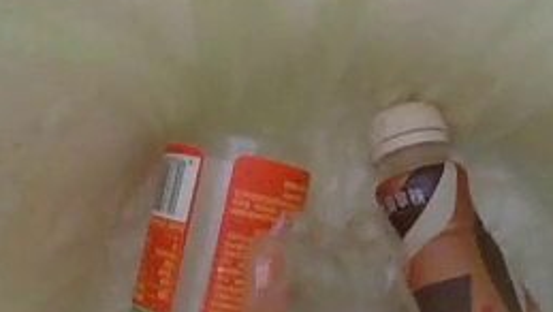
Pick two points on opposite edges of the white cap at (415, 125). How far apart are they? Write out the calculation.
Real size: about 2.9 cm
Opposite edges: (372, 137), (442, 118)
Apparent size = sqrt((442 - 372)^2 + (137 - 118)^2) = 73 px
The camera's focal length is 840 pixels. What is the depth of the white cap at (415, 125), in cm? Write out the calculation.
Distance from the camera = focal length * real size / apparent size = 840 * 2.9 / 73 = 33.4 cm
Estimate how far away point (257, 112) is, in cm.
32.5
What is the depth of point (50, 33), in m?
0.213
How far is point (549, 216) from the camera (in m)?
0.336
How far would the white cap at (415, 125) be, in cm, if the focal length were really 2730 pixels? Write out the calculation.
Distance from the camera = focal length * real size / apparent size = 2730 * 2.9 / 73 = 108.5 cm
